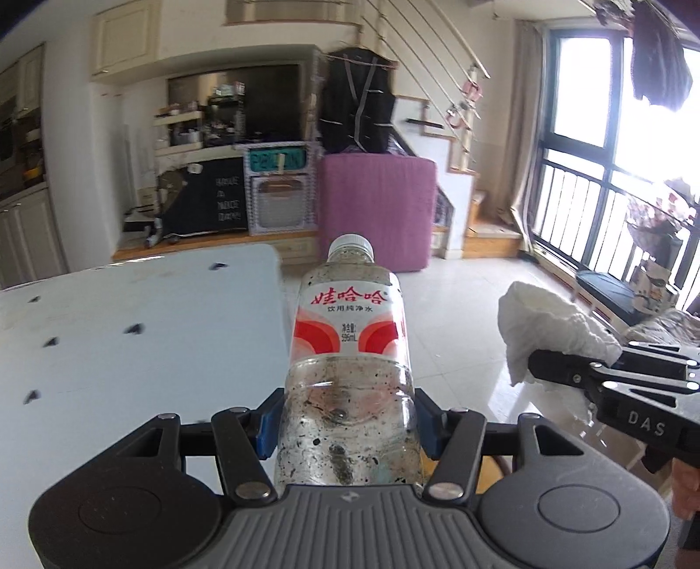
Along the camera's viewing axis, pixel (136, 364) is 0.31m out.
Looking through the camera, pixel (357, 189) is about 1.76m away.
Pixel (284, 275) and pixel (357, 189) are 0.70m apart.
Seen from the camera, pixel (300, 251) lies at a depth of 2.11m.
